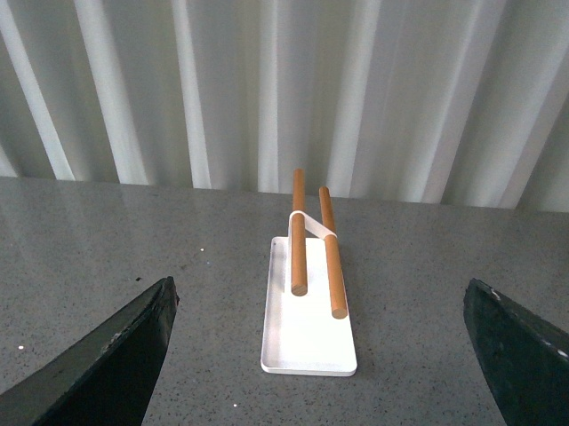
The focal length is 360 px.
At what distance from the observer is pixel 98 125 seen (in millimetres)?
719

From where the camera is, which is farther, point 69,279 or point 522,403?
point 69,279

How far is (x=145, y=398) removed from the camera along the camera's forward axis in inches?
3.31

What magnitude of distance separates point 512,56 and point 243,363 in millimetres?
644

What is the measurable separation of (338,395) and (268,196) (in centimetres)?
44.3

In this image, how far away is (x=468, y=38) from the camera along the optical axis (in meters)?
0.56

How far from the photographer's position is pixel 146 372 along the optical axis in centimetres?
8.3

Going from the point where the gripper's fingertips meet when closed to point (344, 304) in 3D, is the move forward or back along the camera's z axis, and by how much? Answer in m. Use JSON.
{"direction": "forward", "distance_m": 0.224}

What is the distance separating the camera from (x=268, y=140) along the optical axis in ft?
2.23

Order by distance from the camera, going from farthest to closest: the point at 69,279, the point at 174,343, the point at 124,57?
the point at 124,57
the point at 69,279
the point at 174,343

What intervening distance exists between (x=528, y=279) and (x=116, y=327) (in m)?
0.62

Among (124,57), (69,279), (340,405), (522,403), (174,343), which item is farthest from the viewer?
(124,57)

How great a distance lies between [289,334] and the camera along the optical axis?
0.42 meters

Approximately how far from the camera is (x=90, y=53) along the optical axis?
0.60 meters

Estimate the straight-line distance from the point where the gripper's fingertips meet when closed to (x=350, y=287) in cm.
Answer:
41.9

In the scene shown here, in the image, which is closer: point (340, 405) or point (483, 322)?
point (483, 322)

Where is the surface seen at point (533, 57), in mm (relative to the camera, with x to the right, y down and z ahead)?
(407, -263, 574)

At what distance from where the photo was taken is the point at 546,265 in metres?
0.57

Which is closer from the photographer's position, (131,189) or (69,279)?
(69,279)

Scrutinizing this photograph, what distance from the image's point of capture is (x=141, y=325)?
79 millimetres

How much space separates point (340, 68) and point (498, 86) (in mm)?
284

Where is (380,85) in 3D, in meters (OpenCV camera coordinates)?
(0.168, -0.231, 0.615)

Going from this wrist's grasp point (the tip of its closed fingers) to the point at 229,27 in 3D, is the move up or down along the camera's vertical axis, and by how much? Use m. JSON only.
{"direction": "up", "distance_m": 0.341}

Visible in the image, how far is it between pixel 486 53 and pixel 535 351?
0.65m

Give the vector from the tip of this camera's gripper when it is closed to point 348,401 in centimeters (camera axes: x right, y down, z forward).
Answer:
(5.6, 16.4, 25.5)

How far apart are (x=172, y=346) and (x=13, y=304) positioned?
228 millimetres

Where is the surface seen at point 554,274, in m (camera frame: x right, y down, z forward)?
(0.423, 0.089, 0.551)
